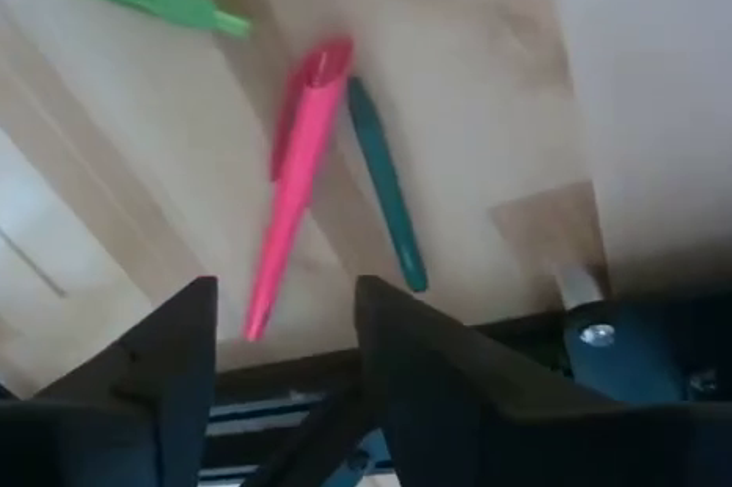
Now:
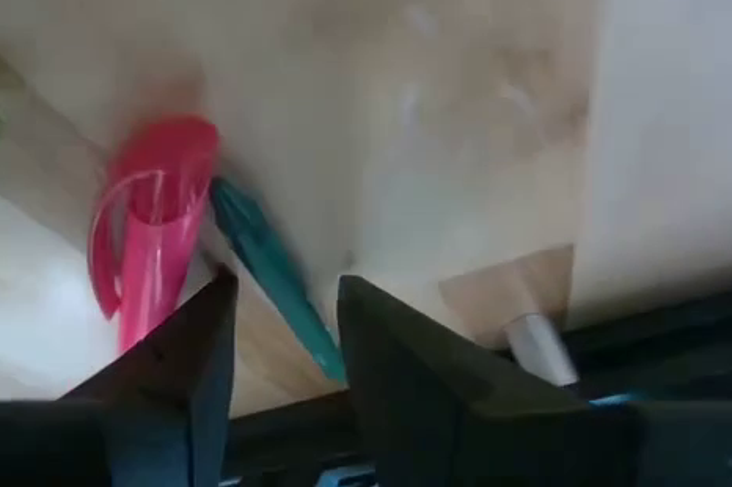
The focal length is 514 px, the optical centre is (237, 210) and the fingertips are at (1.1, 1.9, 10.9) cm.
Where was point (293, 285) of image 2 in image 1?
[388, 166]
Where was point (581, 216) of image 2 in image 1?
[589, 156]
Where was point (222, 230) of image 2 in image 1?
[349, 109]
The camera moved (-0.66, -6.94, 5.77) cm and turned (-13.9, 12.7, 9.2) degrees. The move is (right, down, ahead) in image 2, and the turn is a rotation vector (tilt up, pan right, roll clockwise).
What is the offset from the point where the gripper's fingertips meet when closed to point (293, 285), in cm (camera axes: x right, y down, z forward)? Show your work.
In image 1: (388, 166)
Lens distortion: small
Without the rotation = (388, 166) rotated by (13.9, -12.7, -9.2) degrees = (256, 24)
Parallax in y = 24 − 285 = -261 px
Pixels from centre = 24 − 210 = -186 px
Depth = (focal length × move down − pixels from centre × move ahead) ÷ parallax = (514 × (-6.94) − (-186) × 5.77) ÷ (-261) = (-3567.16 − (-1073.22)) ÷ (-261) = -2493.94 ÷ (-261) = 9.6 cm
Right of the camera = (x − centre x) × depth ÷ focal length = (293 − 237) × 9.6 ÷ 514 = 1.0 cm
Down from the camera = (y − centre y) × depth ÷ focal length = (285 − 210) × 9.6 ÷ 514 = 1.4 cm
From the fingertips = (right, down, depth) − fingertips = (1.0, 1.4, 9.6) − (1.1, 1.9, 10.9) = (-0.1, -0.5, -1.3) cm
Is that point where the fingertips would close? yes
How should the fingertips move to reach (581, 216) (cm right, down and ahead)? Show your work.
In image 1: (589, 156)
Lens distortion: small
Without the rotation = (589, 156) rotated by (13.9, -12.7, -9.2) degrees = (437, -7)
Parallax in y = -7 − 216 = -223 px
Pixels from centre = -7 − 210 = -217 px
Depth = (focal length × move down − pixels from centre × move ahead) ÷ parallax = (514 × (-6.94) − (-217) × 5.77) ÷ (-223) = (-3567.16 − (-1252.09)) ÷ (-223) = -2315.07 ÷ (-223) = 10.4 cm
Right of the camera = (x − centre x) × depth ÷ focal length = (581 − 237) × 10.4 ÷ 514 = 7.0 cm
Down from the camera = (y − centre y) × depth ÷ focal length = (216 − 210) × 10.4 ÷ 514 = 0.1 cm
From the fingertips = (right, down, depth) − fingertips = (7.0, 0.1, 10.4) − (1.1, 1.9, 10.9) = (5.9, -1.8, -0.5) cm
Is that point where the fingertips would close? no
